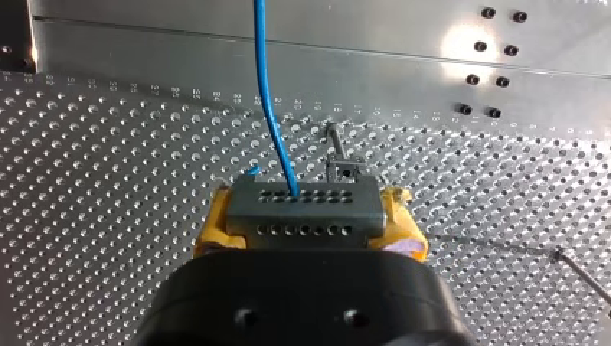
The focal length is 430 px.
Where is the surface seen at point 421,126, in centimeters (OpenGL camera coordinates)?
(11.9, 5.2, -43.8)

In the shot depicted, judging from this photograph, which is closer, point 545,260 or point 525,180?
point 525,180

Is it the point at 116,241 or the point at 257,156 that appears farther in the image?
the point at 116,241

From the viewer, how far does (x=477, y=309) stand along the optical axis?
524 millimetres

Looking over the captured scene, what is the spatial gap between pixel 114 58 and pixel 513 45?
377 millimetres

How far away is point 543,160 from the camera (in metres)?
0.453

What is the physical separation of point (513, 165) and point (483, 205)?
5.3cm

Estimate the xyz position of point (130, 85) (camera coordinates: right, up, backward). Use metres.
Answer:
(-0.169, 0.089, -0.421)

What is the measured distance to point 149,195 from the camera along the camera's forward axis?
465mm

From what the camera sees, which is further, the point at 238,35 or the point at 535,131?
the point at 535,131

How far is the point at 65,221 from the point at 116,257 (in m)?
0.066

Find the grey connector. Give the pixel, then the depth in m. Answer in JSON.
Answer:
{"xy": [303, 209], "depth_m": 0.120}

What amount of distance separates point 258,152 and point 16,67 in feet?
0.797

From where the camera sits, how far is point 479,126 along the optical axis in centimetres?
43.8

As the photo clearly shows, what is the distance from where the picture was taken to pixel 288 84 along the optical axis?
42.1cm

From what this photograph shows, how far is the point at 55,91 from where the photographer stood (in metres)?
0.422

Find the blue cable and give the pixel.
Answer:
(267, 92)

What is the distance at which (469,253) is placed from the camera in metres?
0.494

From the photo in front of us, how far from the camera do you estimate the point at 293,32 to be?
40.3 cm
